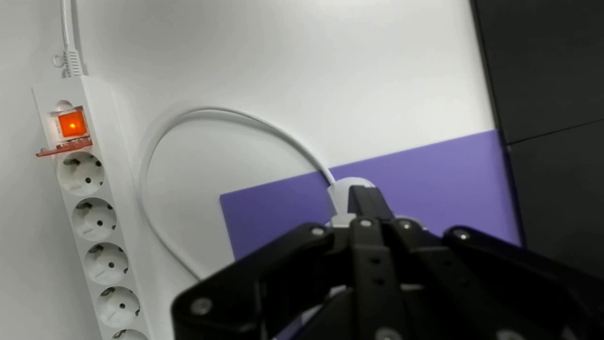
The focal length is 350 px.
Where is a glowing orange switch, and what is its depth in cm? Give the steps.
Position in the image: (72, 123)
Edge pixels: (60, 128), (85, 121)
Apparent size = √((85 - 60)² + (128 - 121)²) = 26 px
Actual size ≈ 2.3 cm
Distance from the camera = focal length · actual size / apparent size = 350 · 2.3 / 26 = 31.0 cm
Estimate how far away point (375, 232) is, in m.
0.122
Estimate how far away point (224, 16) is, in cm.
33.7
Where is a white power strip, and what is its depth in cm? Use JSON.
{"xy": [74, 99], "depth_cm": 30.4}
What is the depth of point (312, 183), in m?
0.352
